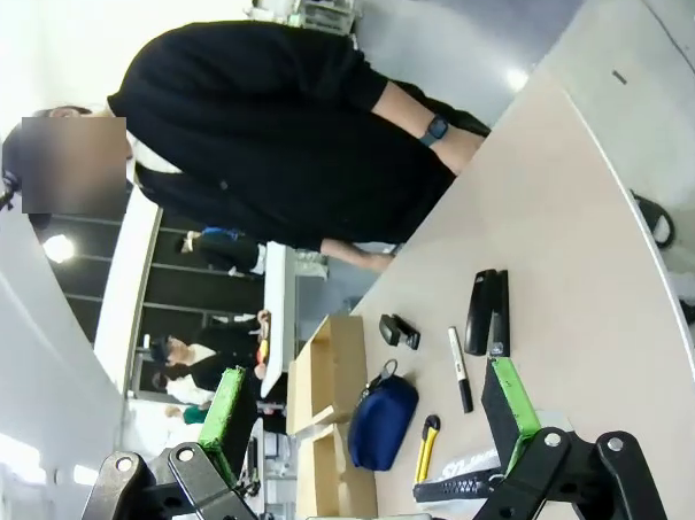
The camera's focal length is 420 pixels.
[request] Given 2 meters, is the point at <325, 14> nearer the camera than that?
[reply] No
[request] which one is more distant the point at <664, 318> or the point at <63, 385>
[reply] The point at <63, 385>
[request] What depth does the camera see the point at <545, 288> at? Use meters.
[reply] Roughly 0.46 meters
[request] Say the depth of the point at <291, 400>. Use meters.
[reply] Roughly 1.22 meters
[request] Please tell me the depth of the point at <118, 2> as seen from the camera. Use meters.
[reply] Roughly 3.01 meters
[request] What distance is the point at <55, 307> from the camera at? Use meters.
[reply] Roughly 2.95 meters
